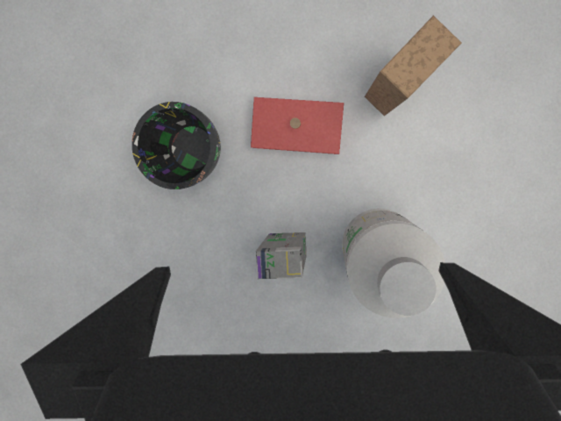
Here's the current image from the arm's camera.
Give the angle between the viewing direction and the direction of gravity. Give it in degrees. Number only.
9
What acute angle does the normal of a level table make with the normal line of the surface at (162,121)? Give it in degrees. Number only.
79
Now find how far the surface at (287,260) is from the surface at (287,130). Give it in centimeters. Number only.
11
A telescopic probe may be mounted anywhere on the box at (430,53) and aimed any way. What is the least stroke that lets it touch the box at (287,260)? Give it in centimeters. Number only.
11
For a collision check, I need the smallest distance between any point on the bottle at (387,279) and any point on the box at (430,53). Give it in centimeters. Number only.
7
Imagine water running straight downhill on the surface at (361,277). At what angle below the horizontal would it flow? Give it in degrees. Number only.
55
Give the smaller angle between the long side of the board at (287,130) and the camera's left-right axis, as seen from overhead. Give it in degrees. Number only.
4
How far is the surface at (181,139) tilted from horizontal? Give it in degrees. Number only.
0
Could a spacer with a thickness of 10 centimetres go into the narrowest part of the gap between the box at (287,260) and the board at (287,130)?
No.
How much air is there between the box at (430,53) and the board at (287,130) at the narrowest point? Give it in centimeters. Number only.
2
